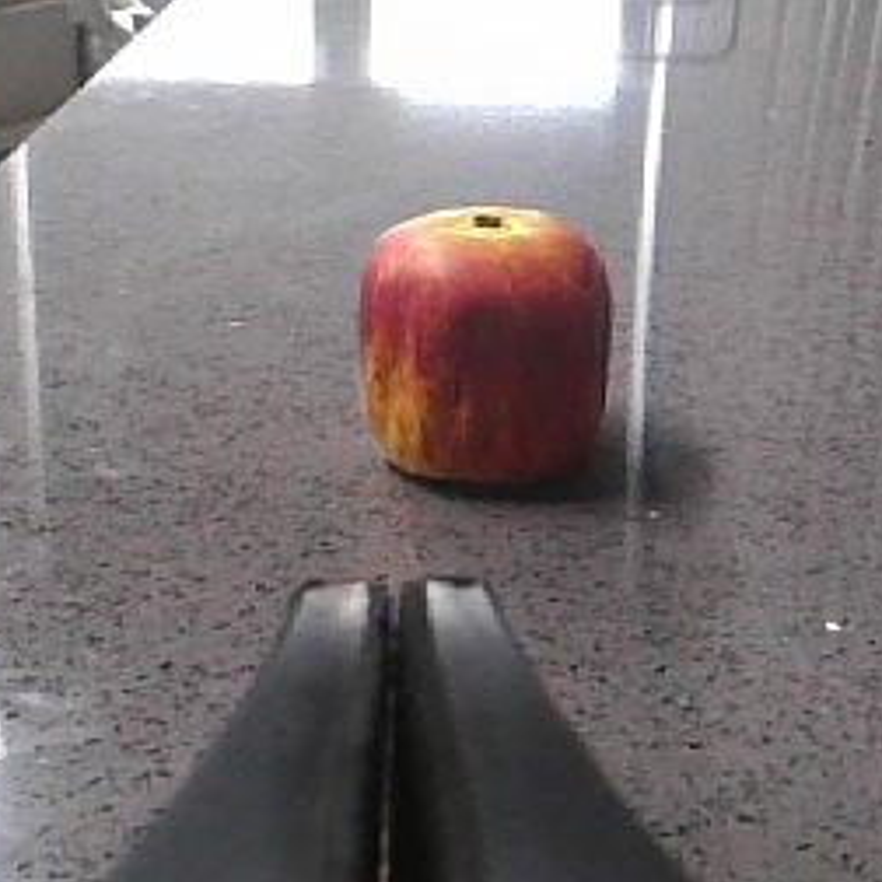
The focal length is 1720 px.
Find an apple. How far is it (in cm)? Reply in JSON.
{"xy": [488, 348], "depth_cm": 41.8}
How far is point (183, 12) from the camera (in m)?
1.067
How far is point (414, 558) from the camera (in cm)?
40.3
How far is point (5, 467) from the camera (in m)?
0.448
